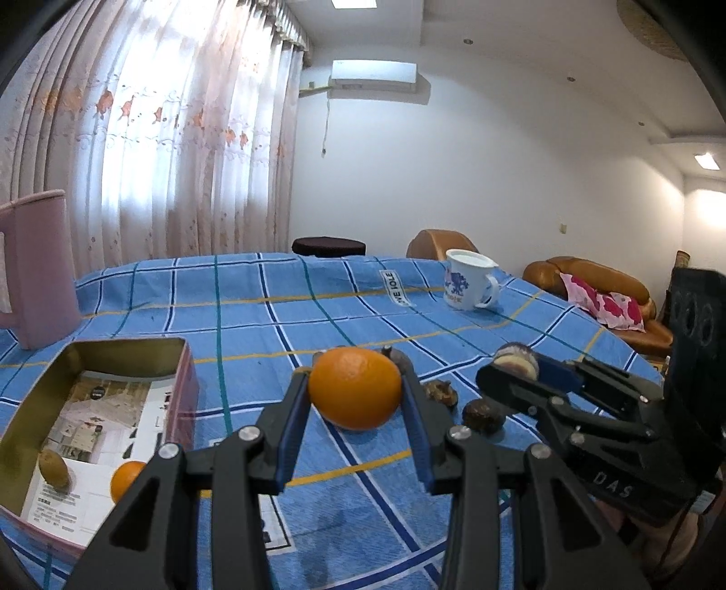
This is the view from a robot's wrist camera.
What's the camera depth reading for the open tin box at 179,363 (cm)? 17.6 cm
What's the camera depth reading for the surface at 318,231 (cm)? 258.9 cm
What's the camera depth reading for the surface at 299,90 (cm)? 203.2 cm
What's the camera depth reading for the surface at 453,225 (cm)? 243.9 cm
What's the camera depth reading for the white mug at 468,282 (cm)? 46.7 cm
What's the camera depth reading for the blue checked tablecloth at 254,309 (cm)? 39.4 cm
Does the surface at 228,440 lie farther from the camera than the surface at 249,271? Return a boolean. false
